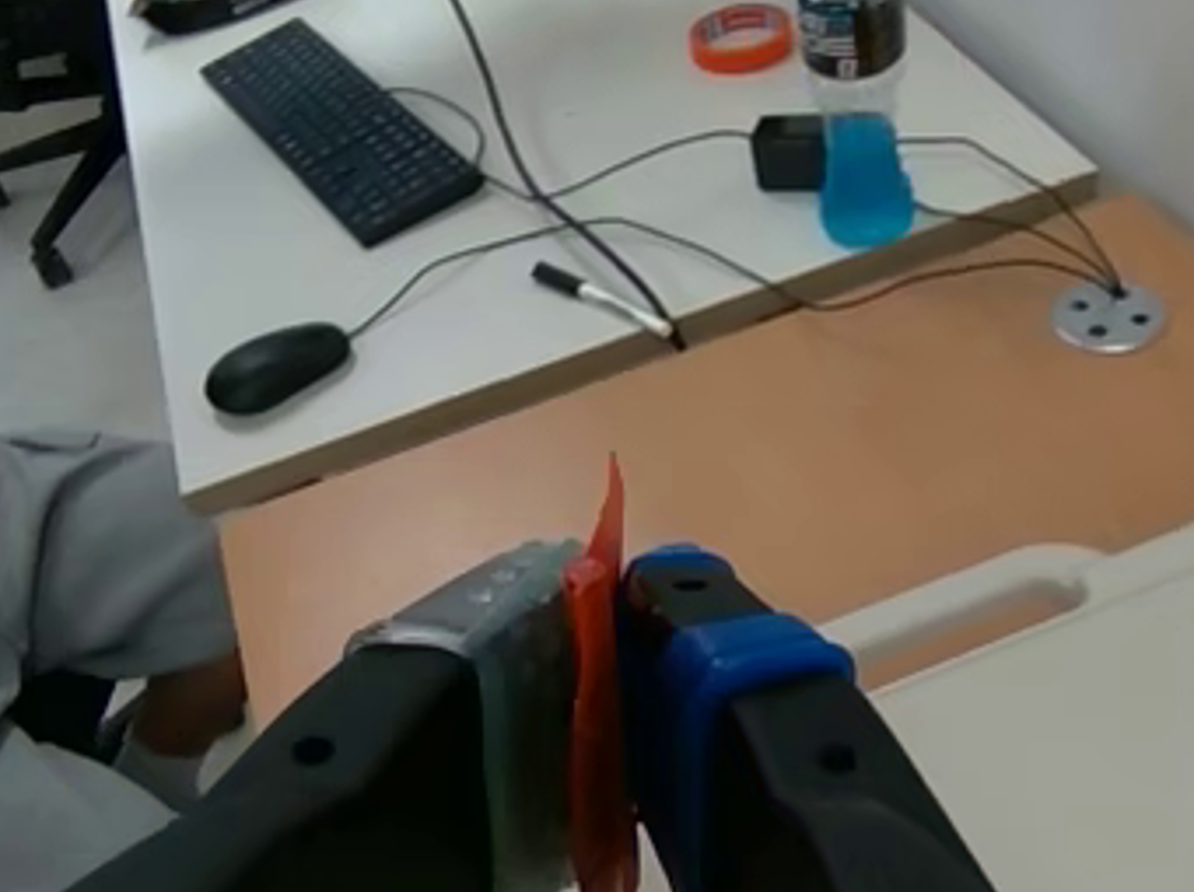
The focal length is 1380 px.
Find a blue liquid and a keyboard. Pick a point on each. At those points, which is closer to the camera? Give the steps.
Blue liquid: pixel (863, 197), depth ≈ 99.0 cm
Keyboard: pixel (365, 155), depth ≈ 116.3 cm
Compare the depths: 99.0 < 116.3
Answer: blue liquid
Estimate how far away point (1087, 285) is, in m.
0.946
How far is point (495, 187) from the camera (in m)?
1.123
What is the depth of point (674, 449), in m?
0.894
